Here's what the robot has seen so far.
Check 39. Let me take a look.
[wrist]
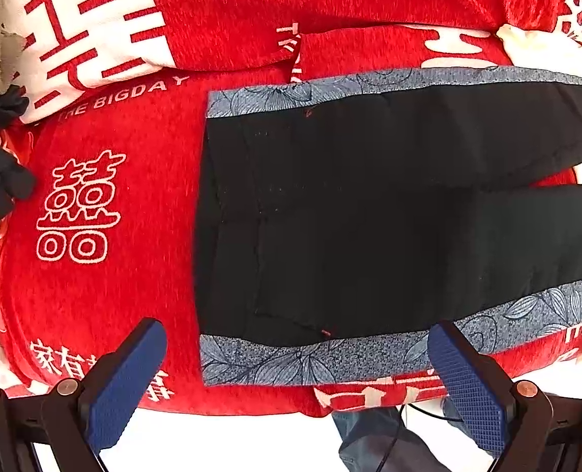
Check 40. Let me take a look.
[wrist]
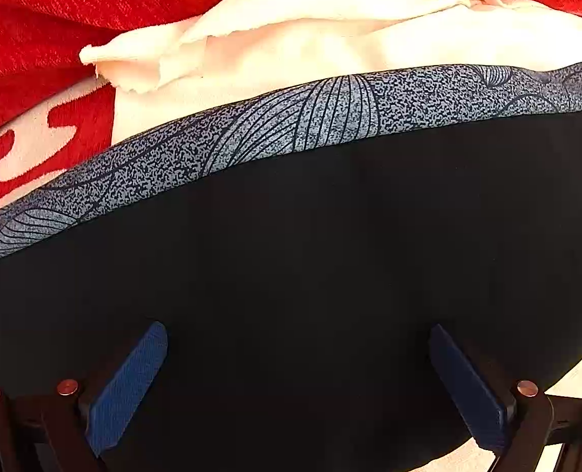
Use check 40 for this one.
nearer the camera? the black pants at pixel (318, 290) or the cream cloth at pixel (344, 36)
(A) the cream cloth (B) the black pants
(B) the black pants
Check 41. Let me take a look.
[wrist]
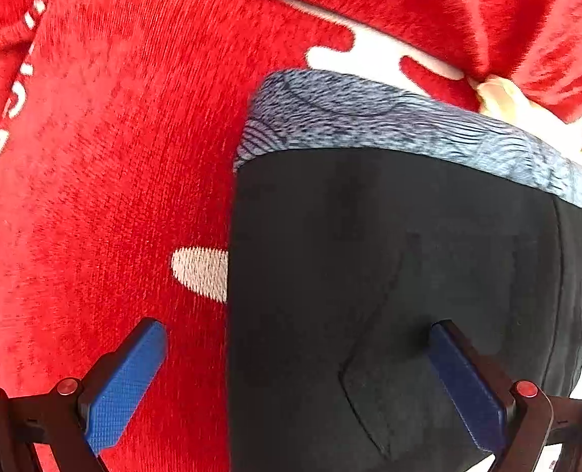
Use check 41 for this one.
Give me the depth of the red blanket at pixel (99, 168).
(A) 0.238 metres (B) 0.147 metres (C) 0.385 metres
(B) 0.147 metres
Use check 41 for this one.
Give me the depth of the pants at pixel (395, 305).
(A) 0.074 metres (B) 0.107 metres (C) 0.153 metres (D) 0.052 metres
(B) 0.107 metres
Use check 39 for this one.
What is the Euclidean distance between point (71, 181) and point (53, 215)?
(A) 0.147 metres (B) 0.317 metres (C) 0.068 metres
(C) 0.068 metres
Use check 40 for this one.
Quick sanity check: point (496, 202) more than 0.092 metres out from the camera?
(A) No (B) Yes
(B) Yes
